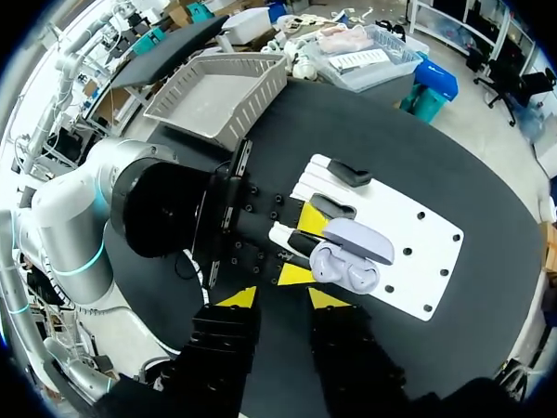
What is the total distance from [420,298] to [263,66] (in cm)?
55.7

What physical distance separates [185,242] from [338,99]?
0.377 meters

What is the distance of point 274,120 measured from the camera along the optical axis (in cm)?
36.7

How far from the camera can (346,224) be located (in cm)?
10.8

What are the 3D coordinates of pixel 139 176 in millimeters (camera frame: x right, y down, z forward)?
(-81, -19, 93)

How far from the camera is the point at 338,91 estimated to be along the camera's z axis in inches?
13.80

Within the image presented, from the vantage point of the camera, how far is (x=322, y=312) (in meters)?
0.080

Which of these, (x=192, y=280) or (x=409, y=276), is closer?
(x=409, y=276)

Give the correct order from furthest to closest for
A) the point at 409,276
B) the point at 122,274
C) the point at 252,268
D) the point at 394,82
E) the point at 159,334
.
the point at 394,82
the point at 122,274
the point at 159,334
the point at 409,276
the point at 252,268

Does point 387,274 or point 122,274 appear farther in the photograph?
point 122,274

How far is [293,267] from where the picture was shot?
134mm

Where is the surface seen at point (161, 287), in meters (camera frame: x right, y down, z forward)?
(-0.253, 0.166, 0.341)

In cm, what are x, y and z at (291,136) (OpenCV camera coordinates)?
(2.3, -13.6, 34.6)

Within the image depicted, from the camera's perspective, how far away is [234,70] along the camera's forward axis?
0.430 meters

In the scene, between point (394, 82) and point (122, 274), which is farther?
point (394, 82)

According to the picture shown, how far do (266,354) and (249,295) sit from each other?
0.268m

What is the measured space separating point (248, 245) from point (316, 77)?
745mm

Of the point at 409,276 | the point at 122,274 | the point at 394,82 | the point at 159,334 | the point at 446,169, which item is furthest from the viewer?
the point at 394,82

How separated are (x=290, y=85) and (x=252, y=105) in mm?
123

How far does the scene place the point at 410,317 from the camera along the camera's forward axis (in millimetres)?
216

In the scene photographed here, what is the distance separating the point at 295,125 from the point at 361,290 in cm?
32.2

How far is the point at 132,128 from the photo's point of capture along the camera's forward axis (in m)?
1.934

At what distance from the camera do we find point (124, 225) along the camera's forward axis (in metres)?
0.089
